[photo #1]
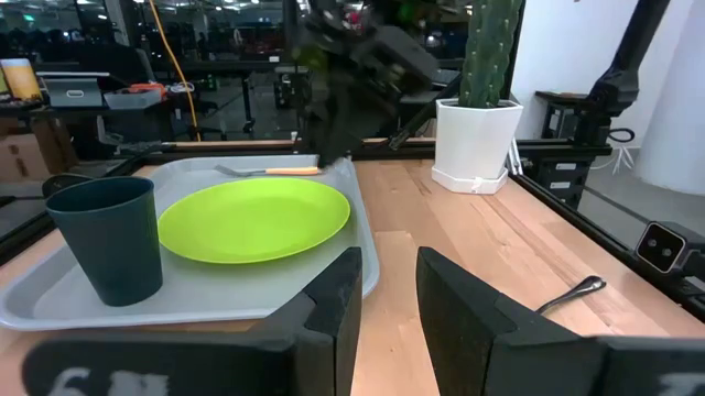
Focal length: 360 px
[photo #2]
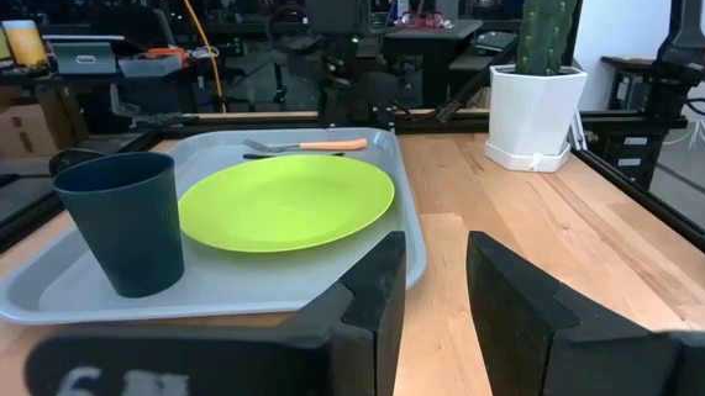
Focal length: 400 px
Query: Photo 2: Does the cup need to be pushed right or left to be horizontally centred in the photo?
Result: right
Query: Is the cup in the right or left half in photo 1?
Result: left
